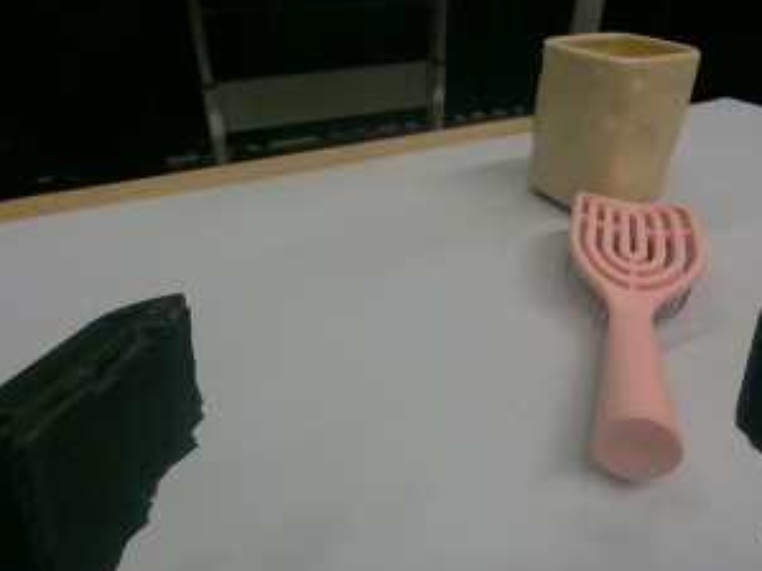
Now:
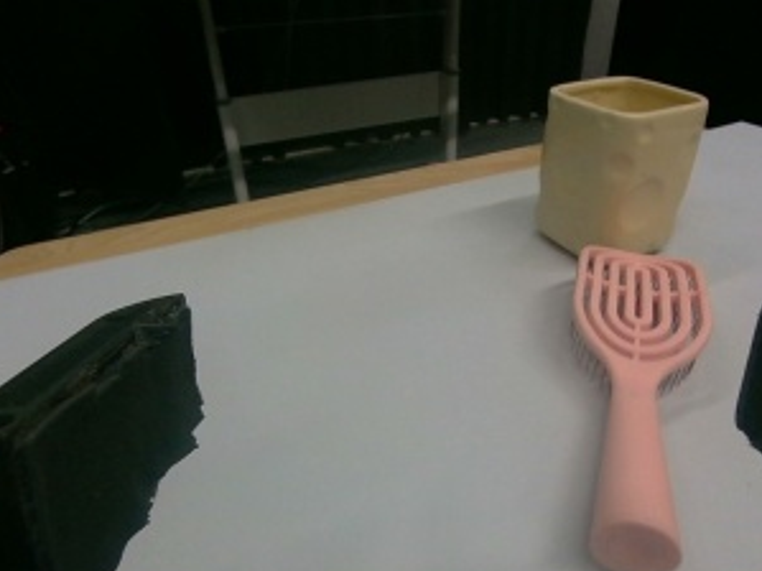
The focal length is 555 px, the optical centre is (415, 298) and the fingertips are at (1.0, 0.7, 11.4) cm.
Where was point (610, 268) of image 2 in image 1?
[604, 211]
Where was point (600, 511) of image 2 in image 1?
[601, 415]
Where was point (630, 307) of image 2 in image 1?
[625, 244]
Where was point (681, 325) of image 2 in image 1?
[675, 259]
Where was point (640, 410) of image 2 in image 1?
[637, 331]
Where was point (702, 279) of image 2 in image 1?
[694, 221]
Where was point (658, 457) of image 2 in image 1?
[657, 369]
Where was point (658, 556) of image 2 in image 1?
[659, 454]
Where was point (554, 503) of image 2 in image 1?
[554, 420]
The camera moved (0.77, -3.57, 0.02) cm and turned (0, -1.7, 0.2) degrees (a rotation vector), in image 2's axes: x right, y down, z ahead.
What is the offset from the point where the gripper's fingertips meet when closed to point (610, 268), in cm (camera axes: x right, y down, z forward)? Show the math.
In image 1: (604, 211)
Lens distortion: small
Without the rotation = (604, 211) rotated by (0, 1.7, -0.2) degrees = (622, 209)
Parallax in y = 209 - 268 = -59 px
Pixels from centre = 209 - 298 = -89 px
Depth = (focal length * move down - pixels from centre * move ahead) / parallax = (555 * (-3.57) - (-89) * 0.02) / (-59) = (-1981.35 - (-1.78)) / (-59) = -1979.57 / (-59) = 33.6 cm
Right of the camera = (x - centre x) * depth / focal length = (610 - 415) * 33.6 / 555 = 11.8 cm
Down from the camera = (y - centre y) * depth / focal length = (268 - 298) * 33.6 / 555 = -1.8 cm
From the fingertips = (right, down, depth) - fingertips = (11.8, -1.8, 33.6) - (1.0, 0.7, 11.4) = (10.8, -2.5, 22.2) cm
Between the fingers? no
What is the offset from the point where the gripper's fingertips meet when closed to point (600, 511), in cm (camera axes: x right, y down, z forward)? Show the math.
In image 1: (601, 415)
Lens distortion: small
Without the rotation = (601, 415) rotated by (0, 1.7, -0.2) degrees = (620, 416)
Parallax in y = 416 - 511 = -95 px
Pixels from centre = 416 - 298 = 118 px
Depth = (focal length * move down - pixels from centre * move ahead) / parallax = (555 * (-3.57) - 118 * 0.02) / (-95) = (-1981.35 - 2.36) / (-95) = -1983.71 / (-95) = 20.9 cm
Right of the camera = (x - centre x) * depth / focal length = (600 - 415) * 20.9 / 555 = 7.0 cm
Down from the camera = (y - centre y) * depth / focal length = (511 - 298) * 20.9 / 555 = 8.0 cm
From the fingertips = (right, down, depth) - fingertips = (7.0, 8.0, 20.9) - (1.0, 0.7, 11.4) = (6.0, 7.3, 9.5) cm
Between the fingers? no
